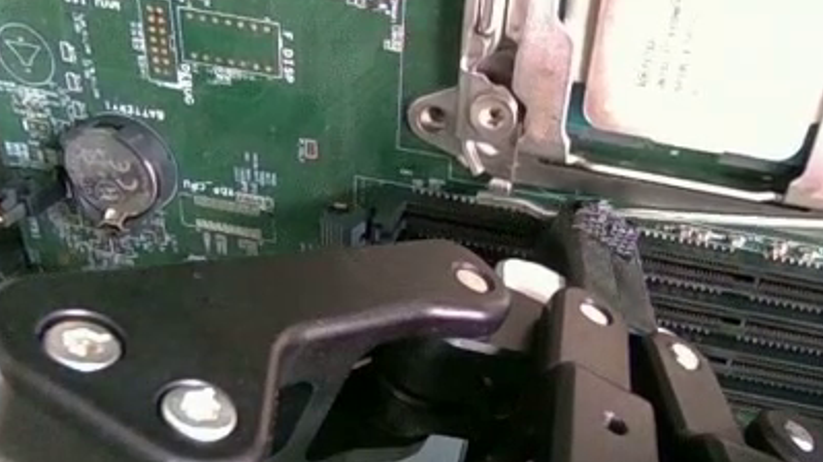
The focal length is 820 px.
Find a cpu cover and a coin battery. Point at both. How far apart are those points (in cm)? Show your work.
Cpu cover: pixel (522, 3), depth ≈ 13.6 cm
Coin battery: pixel (110, 168), depth ≈ 16.7 cm
Difference across the image ≈ 8.8 cm
Depth difference = 16.7 - 13.6 = 3.1 cm
Distance = √(difference across the image² + depth difference²) = √(8.8² + 3.1²) = 9.3 cm
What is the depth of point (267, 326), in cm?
8.5
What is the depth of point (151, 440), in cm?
6.7
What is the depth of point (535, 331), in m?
0.119
